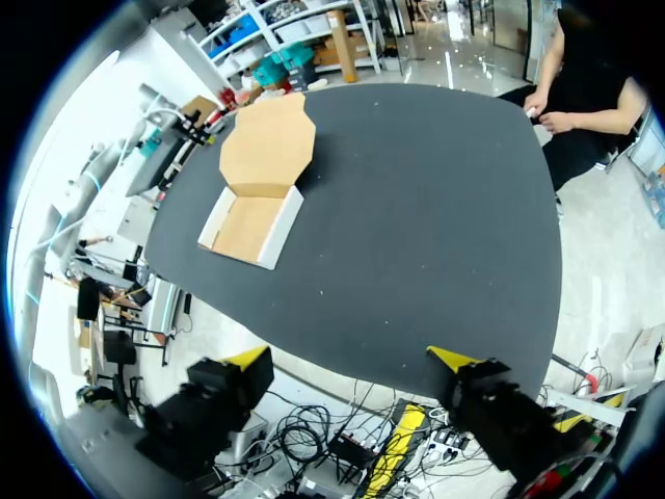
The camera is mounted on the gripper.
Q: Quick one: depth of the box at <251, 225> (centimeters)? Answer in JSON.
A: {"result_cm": 40}
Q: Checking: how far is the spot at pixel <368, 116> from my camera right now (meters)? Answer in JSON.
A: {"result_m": 0.41}
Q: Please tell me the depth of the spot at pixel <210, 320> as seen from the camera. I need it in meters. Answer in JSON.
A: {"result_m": 1.32}
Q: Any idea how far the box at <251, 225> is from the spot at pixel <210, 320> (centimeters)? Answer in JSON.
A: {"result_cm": 131}
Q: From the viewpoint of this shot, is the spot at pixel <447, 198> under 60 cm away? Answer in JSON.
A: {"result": true}
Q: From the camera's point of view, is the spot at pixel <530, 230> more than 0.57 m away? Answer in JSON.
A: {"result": false}
